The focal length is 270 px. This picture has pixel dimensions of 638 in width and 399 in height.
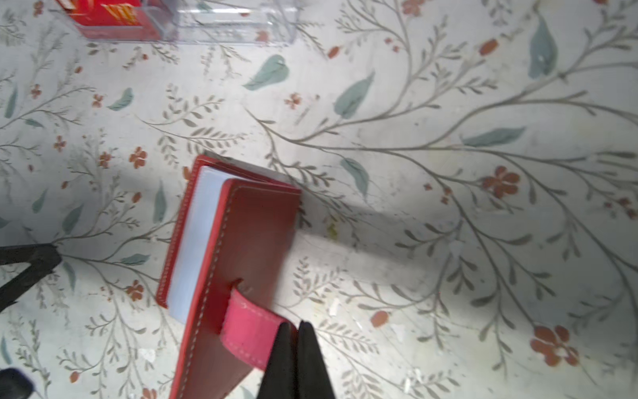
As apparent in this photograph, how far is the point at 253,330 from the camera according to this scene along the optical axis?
0.329 ft

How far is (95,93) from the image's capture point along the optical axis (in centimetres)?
21.2

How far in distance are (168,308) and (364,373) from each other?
131mm

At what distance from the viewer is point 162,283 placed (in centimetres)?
18.2

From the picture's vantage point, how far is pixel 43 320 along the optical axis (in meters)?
0.218

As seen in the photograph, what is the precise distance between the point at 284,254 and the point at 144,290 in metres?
0.119

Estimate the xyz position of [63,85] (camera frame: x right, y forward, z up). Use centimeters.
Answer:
(-23.3, 22.1, 9.8)

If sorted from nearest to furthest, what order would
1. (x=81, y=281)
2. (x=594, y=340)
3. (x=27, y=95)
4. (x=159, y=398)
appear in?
(x=594, y=340), (x=159, y=398), (x=81, y=281), (x=27, y=95)

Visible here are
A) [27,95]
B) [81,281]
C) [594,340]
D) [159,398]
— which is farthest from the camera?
[27,95]

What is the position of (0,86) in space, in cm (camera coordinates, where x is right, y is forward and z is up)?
(-32.5, 24.1, 10.8)

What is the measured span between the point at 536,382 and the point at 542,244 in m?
0.062

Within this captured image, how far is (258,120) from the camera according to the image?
0.177 meters

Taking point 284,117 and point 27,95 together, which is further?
point 27,95

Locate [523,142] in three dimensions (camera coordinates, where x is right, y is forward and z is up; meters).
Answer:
(0.104, 0.145, 0.028)

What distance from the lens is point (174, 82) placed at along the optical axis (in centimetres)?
19.4

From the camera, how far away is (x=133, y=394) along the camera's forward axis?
19.5cm

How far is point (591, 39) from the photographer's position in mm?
140

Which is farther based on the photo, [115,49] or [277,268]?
[115,49]

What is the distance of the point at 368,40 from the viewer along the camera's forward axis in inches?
6.41

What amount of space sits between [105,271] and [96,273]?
10 millimetres

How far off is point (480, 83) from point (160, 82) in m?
0.218

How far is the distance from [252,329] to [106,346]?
18.6cm
